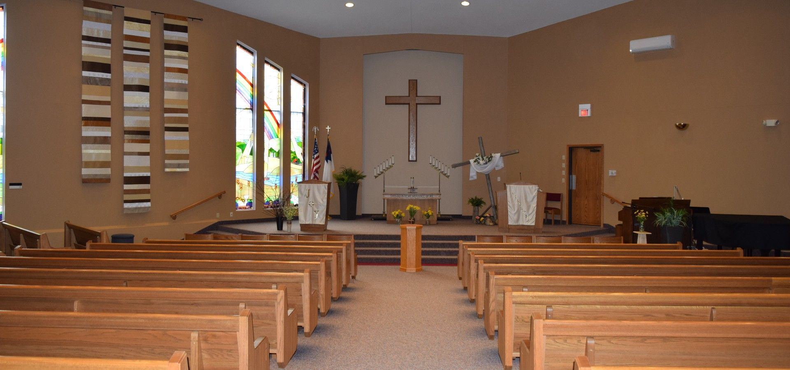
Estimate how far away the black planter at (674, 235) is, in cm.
725.4
